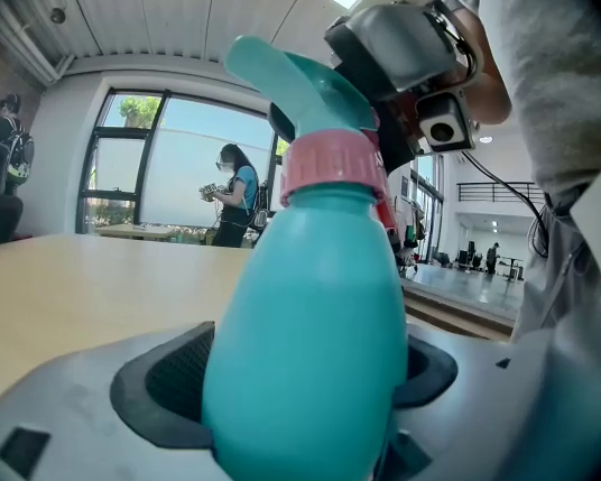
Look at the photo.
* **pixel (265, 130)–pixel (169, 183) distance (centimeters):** 155
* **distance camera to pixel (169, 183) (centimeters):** 176
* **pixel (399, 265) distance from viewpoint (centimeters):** 320
